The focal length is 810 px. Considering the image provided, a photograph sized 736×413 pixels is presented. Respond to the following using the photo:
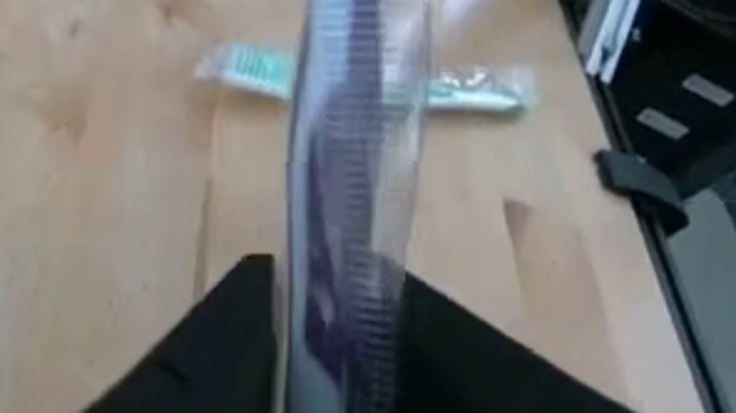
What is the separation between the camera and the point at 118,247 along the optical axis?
9.54 inches

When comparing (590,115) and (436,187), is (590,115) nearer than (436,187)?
No

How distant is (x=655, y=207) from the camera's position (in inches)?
17.53

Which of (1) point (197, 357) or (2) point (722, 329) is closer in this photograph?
(1) point (197, 357)

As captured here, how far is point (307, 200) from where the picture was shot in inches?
3.28

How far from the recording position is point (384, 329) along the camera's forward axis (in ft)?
0.277

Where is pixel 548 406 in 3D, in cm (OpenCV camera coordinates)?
(1.4, 1.6, 6.9)

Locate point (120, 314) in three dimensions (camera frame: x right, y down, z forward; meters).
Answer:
(-0.073, 0.032, 0.230)

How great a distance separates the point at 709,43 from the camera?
2.072 feet

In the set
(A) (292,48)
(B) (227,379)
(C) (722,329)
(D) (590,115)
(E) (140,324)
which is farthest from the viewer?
(C) (722,329)

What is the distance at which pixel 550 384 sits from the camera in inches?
2.89

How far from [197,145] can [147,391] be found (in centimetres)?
22.6

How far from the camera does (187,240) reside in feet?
0.853

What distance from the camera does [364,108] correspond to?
3.18 inches

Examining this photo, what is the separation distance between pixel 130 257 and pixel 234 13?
5.61 inches

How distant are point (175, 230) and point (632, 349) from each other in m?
0.208

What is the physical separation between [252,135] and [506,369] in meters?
0.240

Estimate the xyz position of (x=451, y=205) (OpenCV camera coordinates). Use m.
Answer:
(0.033, -0.001, 0.352)

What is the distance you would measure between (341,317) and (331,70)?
0.082 ft

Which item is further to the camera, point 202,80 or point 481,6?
point 481,6

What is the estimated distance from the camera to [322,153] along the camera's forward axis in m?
0.082

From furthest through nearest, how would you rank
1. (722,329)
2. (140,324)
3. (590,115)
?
(722,329)
(590,115)
(140,324)

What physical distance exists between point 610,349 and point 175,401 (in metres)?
0.315
